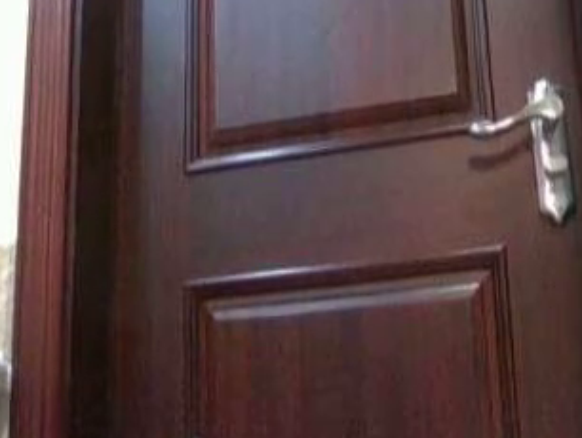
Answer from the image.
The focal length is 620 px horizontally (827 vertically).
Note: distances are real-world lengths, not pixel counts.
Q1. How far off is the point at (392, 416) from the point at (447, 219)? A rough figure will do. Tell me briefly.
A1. Straight line: 21 cm.

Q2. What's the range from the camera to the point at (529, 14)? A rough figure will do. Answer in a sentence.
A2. The camera is 85 cm from the point at (529, 14).

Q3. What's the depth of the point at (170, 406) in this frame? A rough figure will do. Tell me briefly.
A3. About 87 cm from the camera.

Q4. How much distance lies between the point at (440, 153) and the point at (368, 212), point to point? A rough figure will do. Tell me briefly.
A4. Around 12 cm, point to point.

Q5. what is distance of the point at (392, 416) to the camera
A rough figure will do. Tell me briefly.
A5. About 80 cm from the camera.

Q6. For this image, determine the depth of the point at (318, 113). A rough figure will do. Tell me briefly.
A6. Somewhere near 90 cm.

